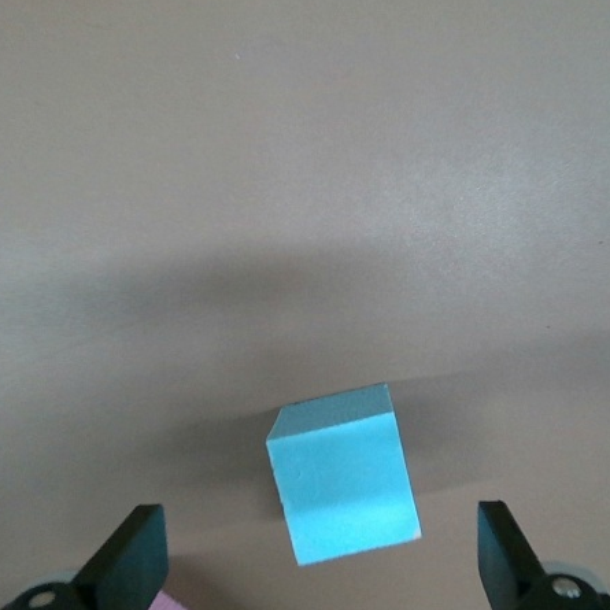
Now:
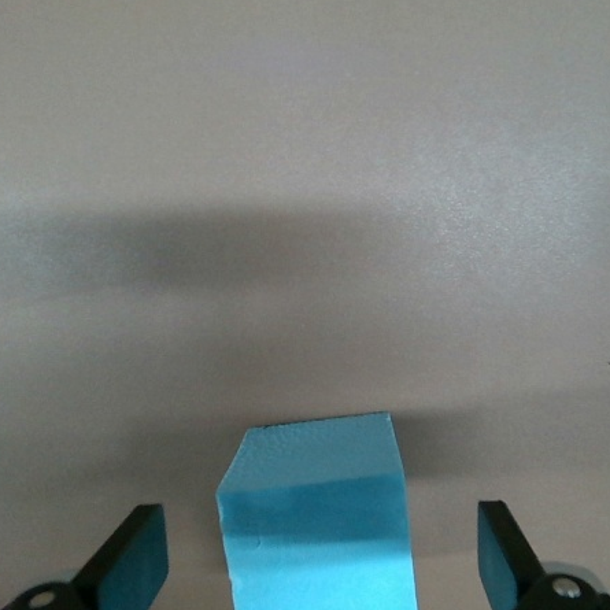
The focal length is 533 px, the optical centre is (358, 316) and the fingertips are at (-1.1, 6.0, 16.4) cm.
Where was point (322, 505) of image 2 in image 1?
[341, 442]
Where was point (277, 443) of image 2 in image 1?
[305, 411]
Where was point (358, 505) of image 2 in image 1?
[366, 439]
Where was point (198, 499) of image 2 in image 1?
[250, 465]
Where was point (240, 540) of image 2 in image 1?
[286, 473]
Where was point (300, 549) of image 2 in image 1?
[328, 475]
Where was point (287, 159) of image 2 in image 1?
[289, 205]
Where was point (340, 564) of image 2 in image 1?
[358, 484]
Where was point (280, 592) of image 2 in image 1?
[318, 509]
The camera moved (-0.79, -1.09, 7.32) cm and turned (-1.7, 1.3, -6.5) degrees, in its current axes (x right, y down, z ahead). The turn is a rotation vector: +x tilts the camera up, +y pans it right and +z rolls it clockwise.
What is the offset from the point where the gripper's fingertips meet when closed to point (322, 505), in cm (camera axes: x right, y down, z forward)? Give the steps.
Same point in image 1: (341, 442)
Lens distortion: small
With the camera's turn undone = (341, 442) rotated by (1.7, -1.3, 6.5) degrees = (316, 422)
Parallax in y = 422 − 505 = -83 px
Pixels from centre = 422 − 316 = 106 px
Depth = (focal length × move down − pixels from centre × move ahead) / parallax = (533 × (-1.09) − 106 × 7.32) / (-83) = (-580.97 − 775.92) / (-83) = -1356.89 / (-83) = 16.3 cm
Right of the camera = (x − centre x) × depth / focal length = (322 − 358) × 16.3 / 533 = -1.1 cm
Down from the camera = (y − centre y) × depth / focal length = (505 − 316) × 16.3 / 533 = 5.8 cm
Offset = (right, down, depth) − fingertips = (-1.1, 5.8, 16.3) − (-1.1, 6.0, 16.4) = (0.0, -0.2, -0.1) cm
Between the fingers? yes
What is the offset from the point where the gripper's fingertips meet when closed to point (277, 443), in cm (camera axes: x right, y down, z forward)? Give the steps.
Same point in image 1: (305, 411)
Lens distortion: small
With the camera's turn undone = (305, 411) rotated by (1.7, -1.3, 6.5) degrees = (284, 388)
Parallax in y = 388 − 443 = -55 px
Pixels from centre = 388 − 316 = 72 px
Depth = (focal length × move down − pixels from centre × move ahead) / parallax = (533 × (-1.09) − 72 × 7.32) / (-55) = (-580.97 − 527.04) / (-55) = -1108.01 / (-55) = 20.1 cm
Right of the camera = (x − centre x) × depth / focal length = (277 − 358) × 20.1 / 533 = -3.1 cm
Down from the camera = (y − centre y) × depth / focal length = (443 − 316) × 20.1 / 533 = 4.8 cm
Offset = (right, down, depth) − fingertips = (-3.1, 4.8, 20.1) − (-1.1, 6.0, 16.4) = (-2.0, -1.2, 3.7) cm
Between the fingers? no
